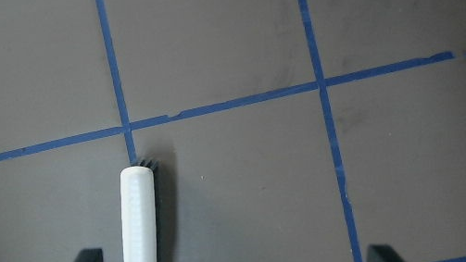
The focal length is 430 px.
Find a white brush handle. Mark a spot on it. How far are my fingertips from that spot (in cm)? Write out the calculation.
Where the fingertips would meet: pixel (233, 259), depth ≈ 16.0 cm
White brush handle: pixel (138, 206), depth ≈ 47.7 cm
Forward = object depth - fingertip depth = 47.7 - 16.0 = 31.7 cm
Right of the fingertips ≈ -8.4 cm
Down from the fingertips ≈ 6.1 cm
Total distance = √(forward² + right² + down²) = √(31.7² + (-8.4)² + 6.1²) = 33.4 cm
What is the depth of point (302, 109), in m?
0.51
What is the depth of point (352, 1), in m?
0.50
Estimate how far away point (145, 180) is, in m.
0.48
